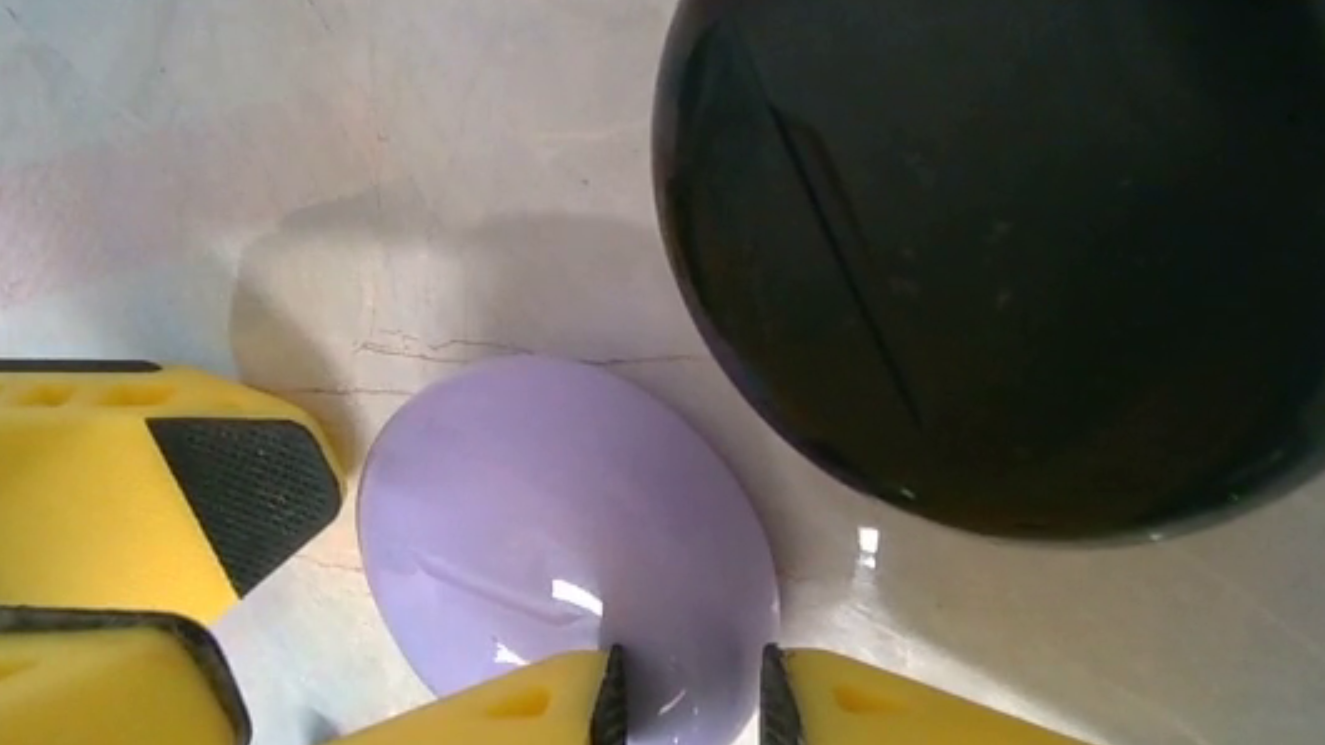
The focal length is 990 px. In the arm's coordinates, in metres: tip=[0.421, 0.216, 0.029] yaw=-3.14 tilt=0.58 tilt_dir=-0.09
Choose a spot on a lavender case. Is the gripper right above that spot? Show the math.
Lavender case: at (551, 538)
Where the gripper would land: (699, 689)
Offset right in the picture ~ -0.015 m
Offset up in the picture ~ 0.013 m
Picture right, in the arm's axes = (cos(yaw), sin(yaw)) = (cos(-3.14), sin(-3.14)) = (-1.000, -0.002)
Picture up, in the arm's axes = (-sin(yaw), cos(yaw)) = (0.002, -1.000)
Move = offset right * picture right + offset up * picture up = -0.015 * (-1.000, -0.002) + 0.013 * (0.002, -1.000) = (0.015, -0.013) m
New position = tip + move = (0.421, 0.216) + (0.015, -0.013) = (0.436, 0.203) m
Length of the move = sqrt(0.015**2 + (-0.013)**2) = 0.01985 m
Lined up (within 0.02 m)? 0.01985 < 0.02, so yes
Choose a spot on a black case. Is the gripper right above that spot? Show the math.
Black case: at (1061, 138)
Where the gripper would land: (699, 689)
Offset right in the picture ~ 0.027 m
Offset up in the picture ~ 0.057 m
Picture right, in the arm's axes = (cos(yaw), sin(yaw)) = (cos(-3.14), sin(-3.14)) = (-1.000, -0.002)
Picture up, in the arm's axes = (-sin(yaw), cos(yaw)) = (0.002, -1.000)
Move = offset right * picture right + offset up * picture up = 0.027 * (-1.000, -0.002) + 0.057 * (0.002, -1.000) = (-0.027, -0.057) m
New position = tip + move = (0.421, 0.216) + (-0.027, -0.057) = (0.394, 0.159) m
Length of the move = sqrt((-0.027)**2 + (-0.057)**2) = 0.063 m
Lined up (within 0.02 m)? 0.063 >= 0.02, so no
